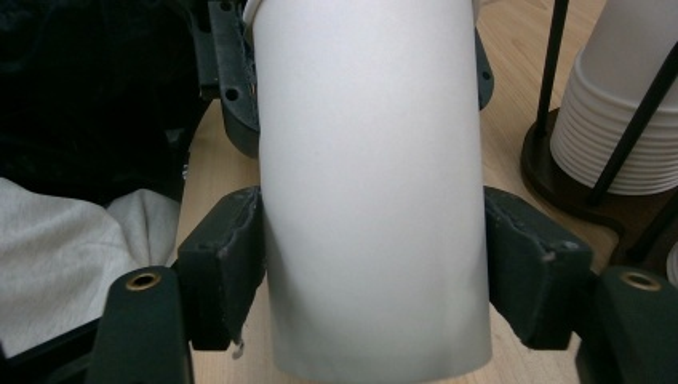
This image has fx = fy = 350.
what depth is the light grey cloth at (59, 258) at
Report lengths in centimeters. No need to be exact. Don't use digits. Twenty-five centimetres.
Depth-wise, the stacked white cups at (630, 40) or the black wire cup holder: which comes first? The stacked white cups.
